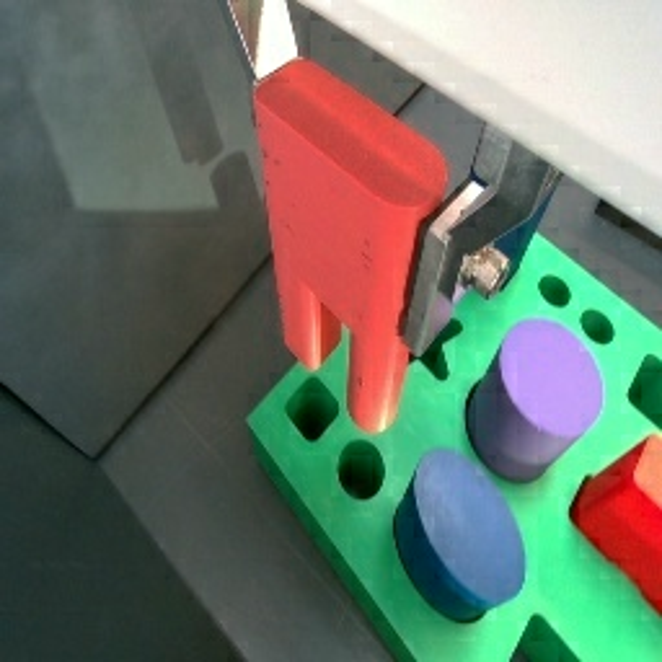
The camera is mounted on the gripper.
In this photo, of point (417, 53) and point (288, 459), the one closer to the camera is point (417, 53).
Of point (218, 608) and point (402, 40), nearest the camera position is point (402, 40).
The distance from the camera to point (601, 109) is 0.060 meters.
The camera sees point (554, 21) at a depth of 0.062 meters.
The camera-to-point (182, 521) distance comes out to 0.263 meters.
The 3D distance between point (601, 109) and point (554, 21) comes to 0.012 meters.
